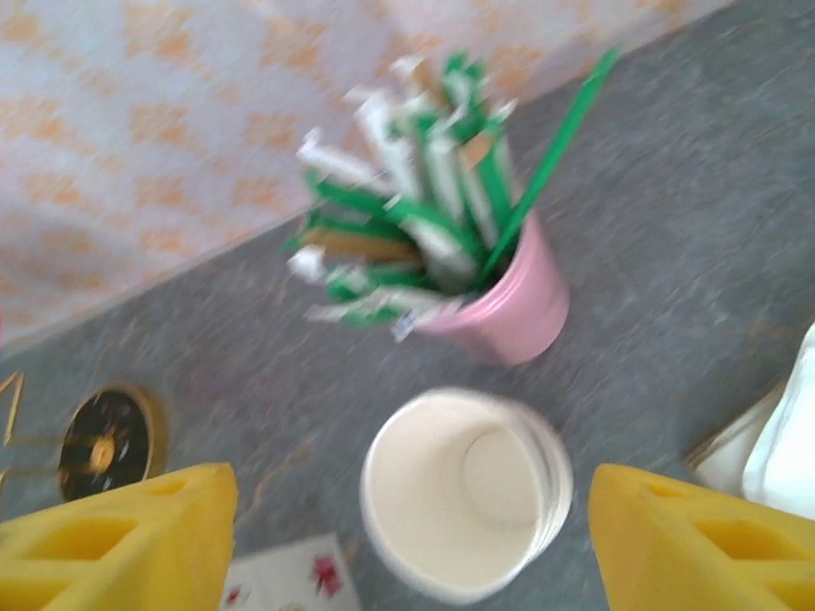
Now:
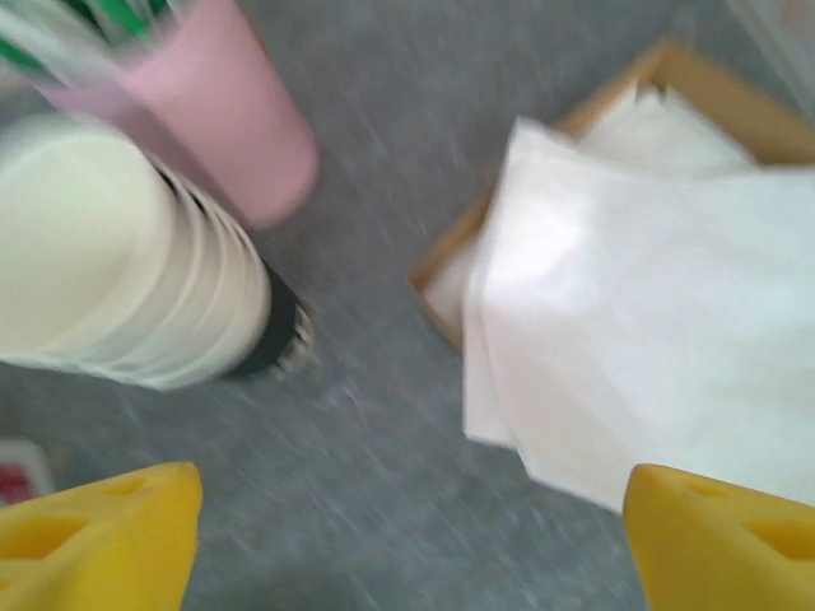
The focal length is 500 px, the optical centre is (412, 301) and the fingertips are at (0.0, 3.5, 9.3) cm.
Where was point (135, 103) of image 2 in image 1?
[465, 324]
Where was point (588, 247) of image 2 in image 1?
out of view
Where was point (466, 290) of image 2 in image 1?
[747, 482]
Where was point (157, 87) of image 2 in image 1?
[484, 312]
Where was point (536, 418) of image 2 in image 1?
out of view
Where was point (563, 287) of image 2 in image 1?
out of view
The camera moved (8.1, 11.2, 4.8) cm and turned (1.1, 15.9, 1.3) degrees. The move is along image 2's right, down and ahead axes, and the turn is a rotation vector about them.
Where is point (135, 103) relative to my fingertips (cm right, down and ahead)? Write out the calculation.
Same point in image 1: (465, 324)
Lens distortion: small
Without the rotation = (465, 324) rotated by (-1.1, -15.9, -1.3) degrees = (326, 334)
Parallax in y = 334 - 103 = 231 px
Pixels from centre = 334 - 301 = 33 px
Depth = (focal length * move down - pixels from centre * move ahead) / parallax = (500 * 11.2 - 33 * 4.8) / 231 = (5600 - 158.4) / 231 = 5441.6 / 231 = 23.6 cm
Right of the camera ~ -13.3 cm
Down from the camera ~ -9.4 cm
From the fingertips = (right, down, depth) - fingertips = (-13.3, -9.4, 23.6) - (0.0, 3.5, 9.3) = (-13.3, -12.9, 14.3) cm
Between the fingers? no
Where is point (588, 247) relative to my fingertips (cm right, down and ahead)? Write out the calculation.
Same point in image 1: out of view, so can't triangulate
Depth by eye ~ 28.7 cm
Right of the camera = (x - centre x) * depth / focal length = (588 - 412) * 28.7 / 500 = 10.1 cm
Down from the camera = (y - centre y) * depth / focal length = (247 - 301) * 28.7 / 500 = -3.1 cm
From the fingertips = (right, down, depth) - fingertips = (10.1, -3.1, 28.7) - (0.0, 3.5, 9.3) = (10.1, -6.6, 19.4) cm
Between the fingers? no
